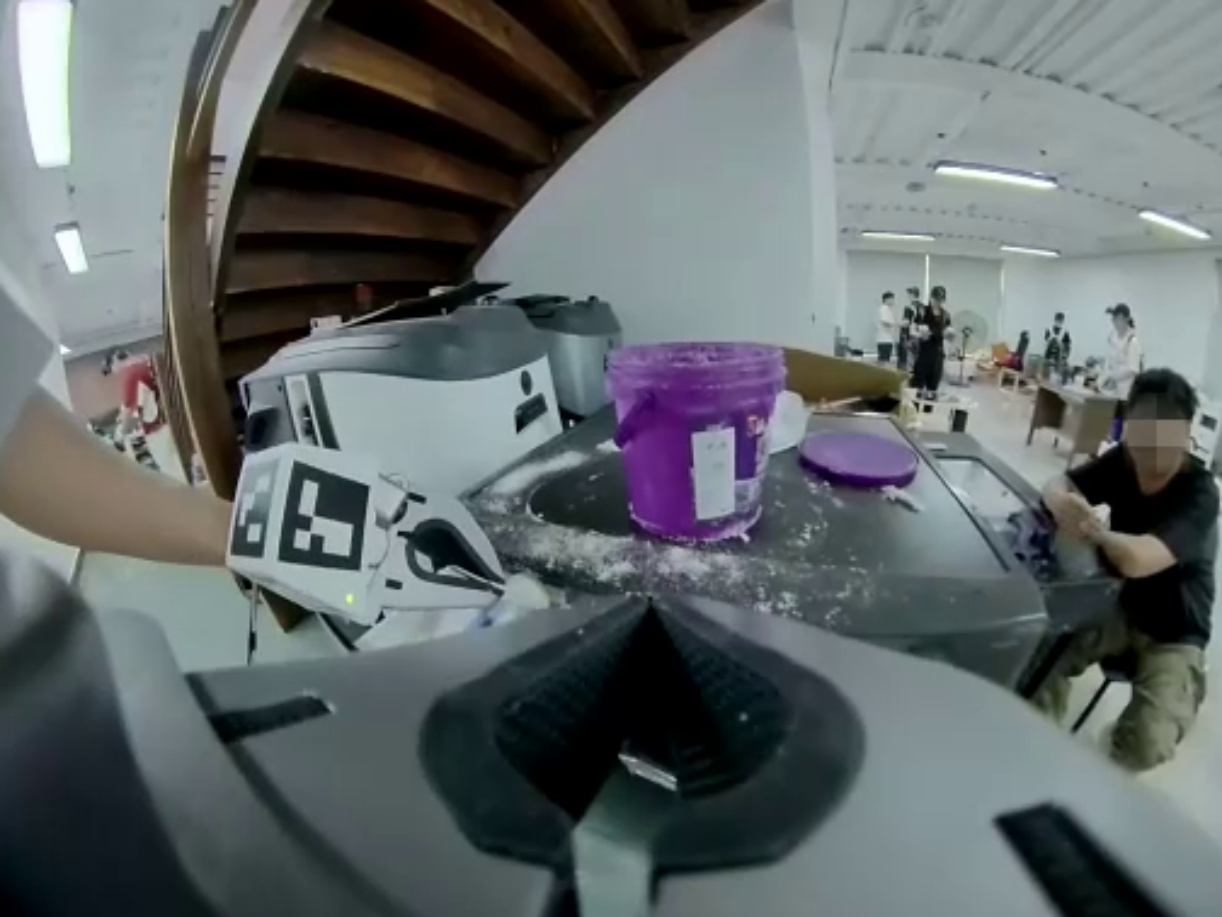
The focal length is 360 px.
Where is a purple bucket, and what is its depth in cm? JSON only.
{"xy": [694, 403], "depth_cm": 27.6}
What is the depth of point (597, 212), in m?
1.56
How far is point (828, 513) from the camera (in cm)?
35.6
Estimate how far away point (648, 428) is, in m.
0.30
